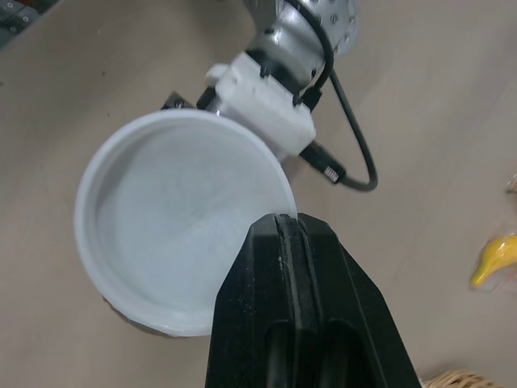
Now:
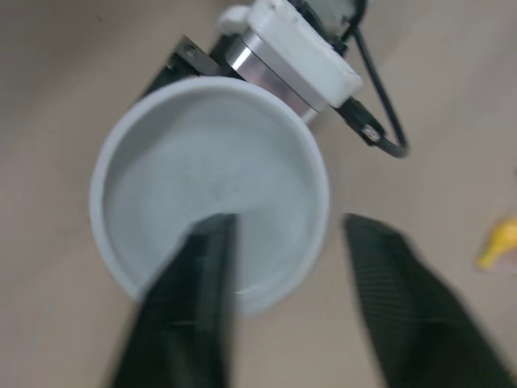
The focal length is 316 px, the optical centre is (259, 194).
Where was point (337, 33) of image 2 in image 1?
[309, 83]
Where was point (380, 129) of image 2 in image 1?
[341, 170]
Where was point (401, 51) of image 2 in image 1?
[380, 86]
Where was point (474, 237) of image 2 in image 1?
[467, 256]
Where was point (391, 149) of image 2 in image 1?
[354, 185]
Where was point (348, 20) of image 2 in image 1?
[317, 73]
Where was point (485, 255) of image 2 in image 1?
[479, 274]
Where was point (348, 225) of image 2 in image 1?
on the gripper
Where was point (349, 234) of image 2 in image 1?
on the gripper
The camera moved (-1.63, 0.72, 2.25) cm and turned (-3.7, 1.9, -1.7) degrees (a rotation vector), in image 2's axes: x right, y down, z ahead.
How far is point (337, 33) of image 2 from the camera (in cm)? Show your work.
Same point in image 1: (309, 83)
Lens distortion: small
With the camera's turn undone = (309, 83) rotated by (3.7, -1.9, 1.7) degrees = (303, 62)
Disparity in x = 303 - 337 = -34 px
Pixels from centre = 303 - 259 = 44 px
Depth = (focal length * move right - pixels from centre * move ahead) / disparity = (316 * (-1.63) - 44 * 2.25) / (-34) = (-515.08 - 99) / (-34) = -614.08 / (-34) = 18.1 cm
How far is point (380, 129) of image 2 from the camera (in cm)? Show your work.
Same point in image 1: (341, 170)
Lens distortion: small
With the camera's turn undone = (341, 170) rotated by (3.7, -1.9, 1.7) degrees = (331, 152)
Disparity in x = 331 - 380 = -49 px
Pixels from centre = 331 - 259 = 72 px
Depth = (focal length * move right - pixels from centre * move ahead) / disparity = (316 * (-1.63) - 72 * 2.25) / (-49) = (-515.08 - 162) / (-49) = -677.08 / (-49) = 13.8 cm
